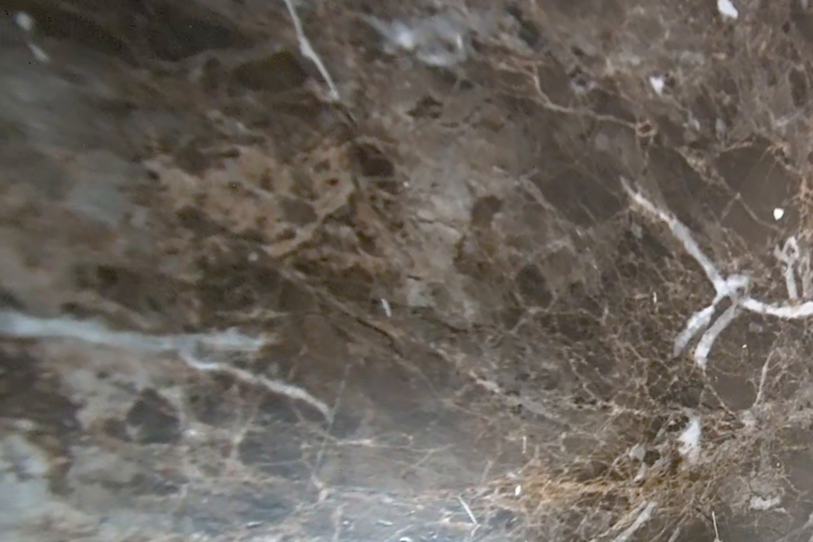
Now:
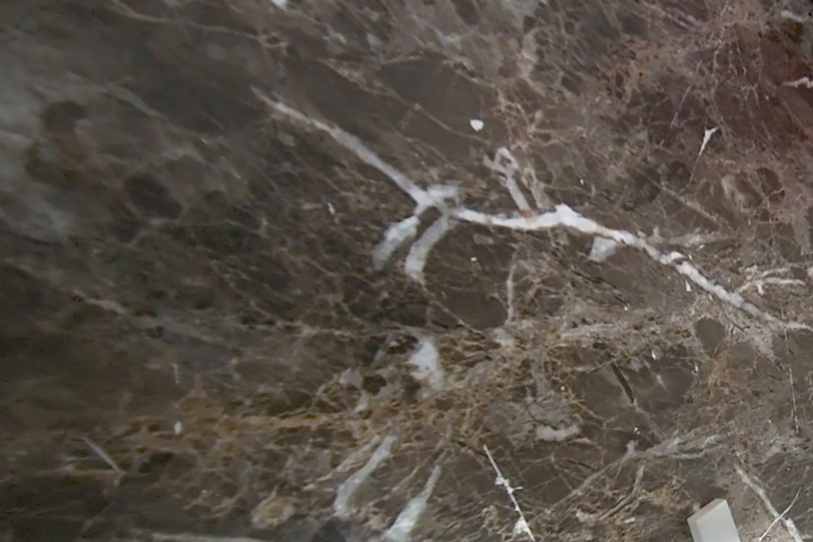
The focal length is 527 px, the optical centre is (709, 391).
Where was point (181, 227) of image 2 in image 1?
[548, 316]
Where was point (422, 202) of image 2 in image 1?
[720, 292]
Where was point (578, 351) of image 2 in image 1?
[797, 432]
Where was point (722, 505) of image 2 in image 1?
out of view
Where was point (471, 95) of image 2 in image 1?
[781, 183]
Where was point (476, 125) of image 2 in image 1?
[777, 214]
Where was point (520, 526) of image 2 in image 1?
out of view
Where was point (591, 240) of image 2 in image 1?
out of view
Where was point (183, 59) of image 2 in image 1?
[577, 149]
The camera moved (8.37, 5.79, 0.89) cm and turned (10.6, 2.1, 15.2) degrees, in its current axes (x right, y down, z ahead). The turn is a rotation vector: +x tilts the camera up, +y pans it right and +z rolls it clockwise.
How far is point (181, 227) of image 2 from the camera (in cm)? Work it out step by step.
Match in image 1: (548, 316)
Lens distortion: small, but non-square pixels can throw off triangulation
Estimated depth ≈ 13.1 cm
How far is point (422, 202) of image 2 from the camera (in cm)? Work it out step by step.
Match in image 1: (720, 292)
Lens distortion: small, but non-square pixels can throw off triangulation
Estimated depth ≈ 16.5 cm
